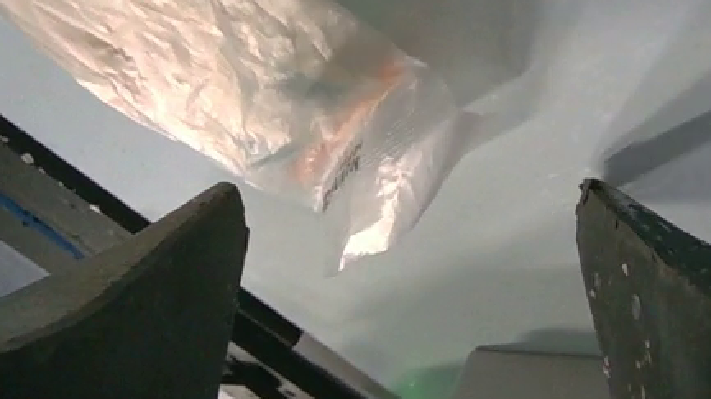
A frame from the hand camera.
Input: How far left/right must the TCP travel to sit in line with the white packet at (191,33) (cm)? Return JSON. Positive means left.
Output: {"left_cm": 4.4}
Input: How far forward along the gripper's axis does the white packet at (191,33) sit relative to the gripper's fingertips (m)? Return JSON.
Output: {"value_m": 0.021}
